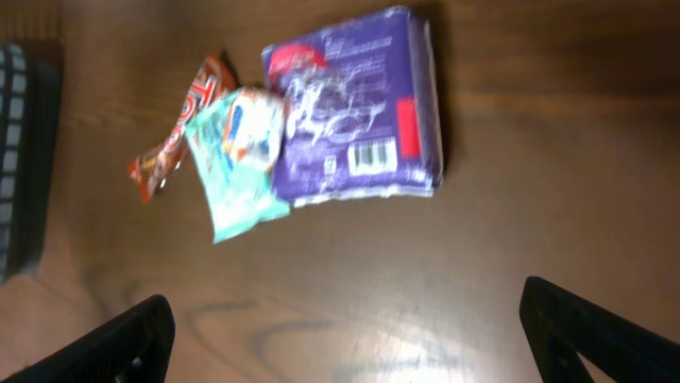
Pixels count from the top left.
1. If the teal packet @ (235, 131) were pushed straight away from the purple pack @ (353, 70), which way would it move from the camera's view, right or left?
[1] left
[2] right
[1]
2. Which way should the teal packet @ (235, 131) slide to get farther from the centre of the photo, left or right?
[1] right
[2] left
[2]
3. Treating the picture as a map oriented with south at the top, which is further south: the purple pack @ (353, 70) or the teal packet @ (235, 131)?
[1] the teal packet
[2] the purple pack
[2]
